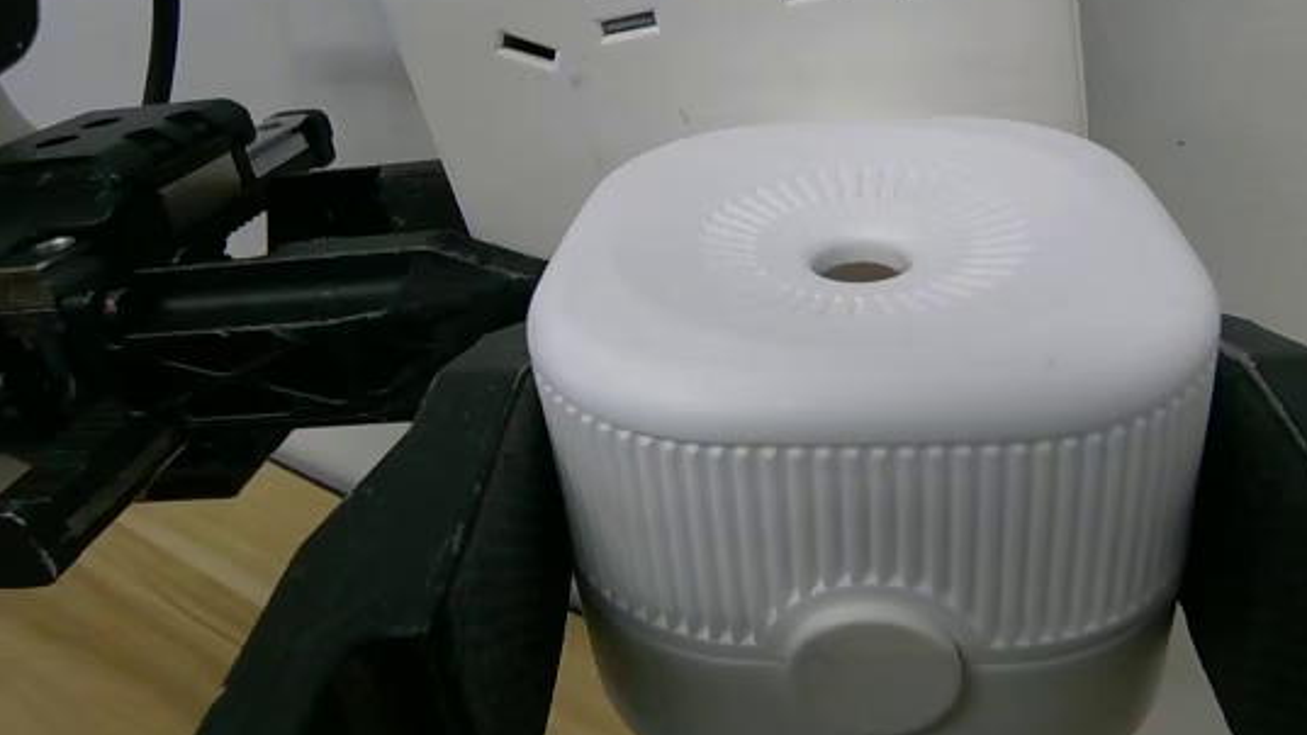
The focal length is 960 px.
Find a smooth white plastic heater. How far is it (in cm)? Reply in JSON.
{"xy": [877, 376], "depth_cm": 6.4}
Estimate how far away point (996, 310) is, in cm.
7.1
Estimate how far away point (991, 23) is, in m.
0.109
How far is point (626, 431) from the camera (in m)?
0.067
